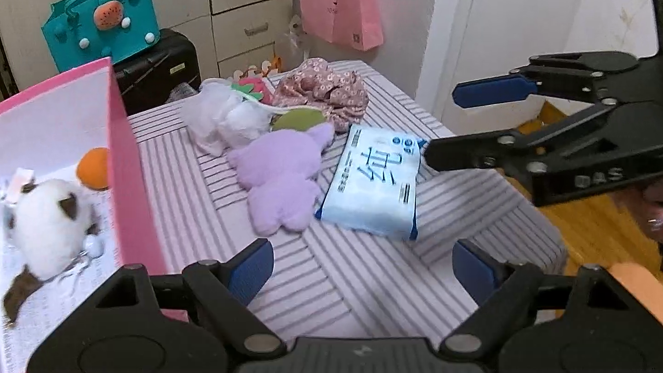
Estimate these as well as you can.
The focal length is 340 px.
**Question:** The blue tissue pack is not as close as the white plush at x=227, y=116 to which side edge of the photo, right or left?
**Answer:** Left.

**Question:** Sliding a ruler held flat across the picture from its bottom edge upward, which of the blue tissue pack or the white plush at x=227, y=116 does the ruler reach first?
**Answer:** The blue tissue pack.

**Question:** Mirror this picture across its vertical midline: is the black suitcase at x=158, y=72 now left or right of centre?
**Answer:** Right.

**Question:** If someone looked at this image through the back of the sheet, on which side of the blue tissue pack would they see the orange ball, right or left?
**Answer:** Right.

